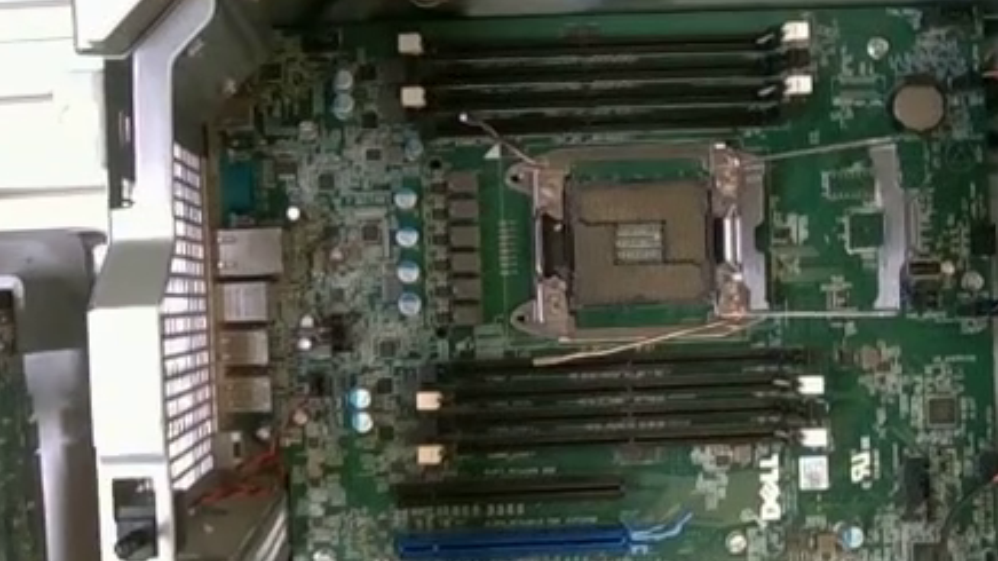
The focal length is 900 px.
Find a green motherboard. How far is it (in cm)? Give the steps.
Position in the image: (623, 326)
Edge pixels: (228, 387), (993, 383)
Size in pixels = sqrt((993 - 228)**2 + (387 - 383)**2) = 765 px
Actual size ~ 30.1 cm
Depth = focal length * actual size / size in pixels = 900 * 30.1 / 765 = 35.4 cm
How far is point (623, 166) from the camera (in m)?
0.356
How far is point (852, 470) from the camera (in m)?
0.357
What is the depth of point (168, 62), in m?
0.223
